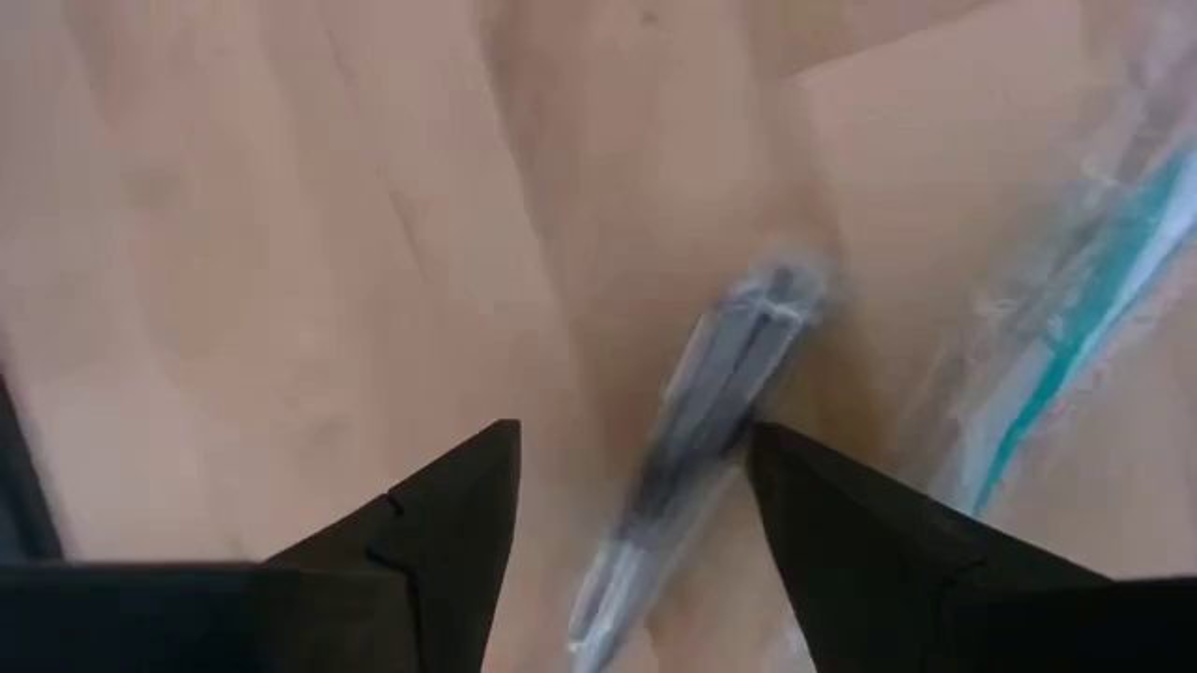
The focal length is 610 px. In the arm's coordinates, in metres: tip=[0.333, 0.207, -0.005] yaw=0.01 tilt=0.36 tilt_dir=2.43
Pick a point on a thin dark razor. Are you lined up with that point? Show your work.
Thin dark razor: at (702, 421)
Where the gripper would land: (655, 437)
Gap right in the picture ≈ 0.009 m
Gap up in the picture ≈ 0.003 m
Picture right, in the arm's axes = (cos(yaw), sin(yaw)) = (cos(0.01), sin(0.01)) = (1.000, 0.010)
Picture up, in the arm's axes = (-sin(yaw), cos(yaw)) = (-0.010, 1.000)
Move = gap right × picture right + gap up × picture up = 0.009 × (1.000, 0.010) + 0.003 × (-0.010, 1.000) = (0.009, 0.003) m
Goal = tip + move = (0.333, 0.207) + (0.009, 0.003) = (0.342, 0.210) m
Length of the move = √(0.009² + 0.003²) = 0.009 m
Lined up (within 0.02 m)? 0.009 < 0.02, so yes
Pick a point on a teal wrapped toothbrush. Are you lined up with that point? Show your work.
Teal wrapped toothbrush: at (1067, 320)
Where the gripper would land: (655, 437)
Gap right in the picture ≈ 0.064 m
Gap up in the picture ≈ 0.022 m
Picture right, in the arm's axes = (cos(yaw), sin(yaw)) = (cos(0.01), sin(0.01)) = (1.000, 0.010)
Picture up, in the arm's axes = (-sin(yaw), cos(yaw)) = (-0.010, 1.000)
Move = gap right × picture right + gap up × picture up = 0.064 × (1.000, 0.010) + 0.022 × (-0.010, 1.000) = (0.064, 0.023) m
Goal = tip + move = (0.333, 0.207) + (0.064, 0.023) = (0.397, 0.230) m
Length of the move = √(0.064² + 0.023²) = 0.068 m
Lined up (within 0.02 m)? 0.068 ≥ 0.02, so no
